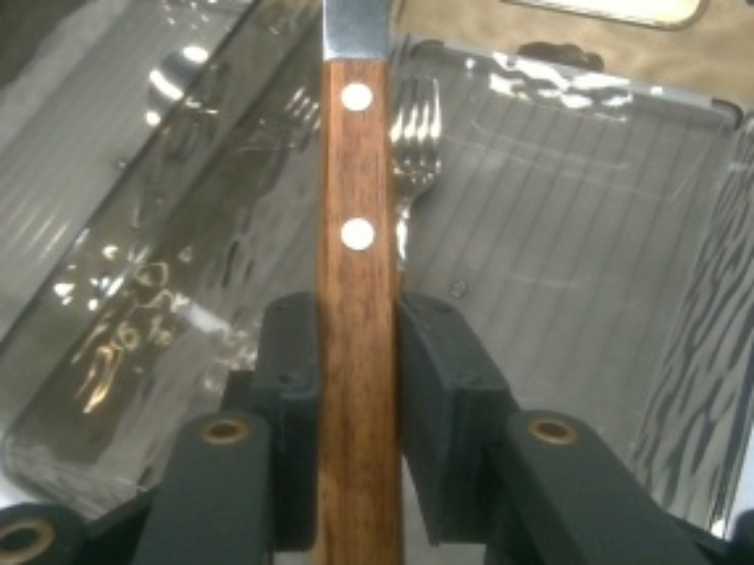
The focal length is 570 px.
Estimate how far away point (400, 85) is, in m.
0.278
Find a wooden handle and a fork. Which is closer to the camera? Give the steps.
Wooden handle: pixel (358, 545), depth ~ 8.3 cm
Fork: pixel (416, 122), depth ~ 26.7 cm
Compare the depths: 8.3 < 26.7
Closer to the camera: wooden handle
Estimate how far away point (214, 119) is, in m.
0.197
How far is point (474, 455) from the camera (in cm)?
7.3
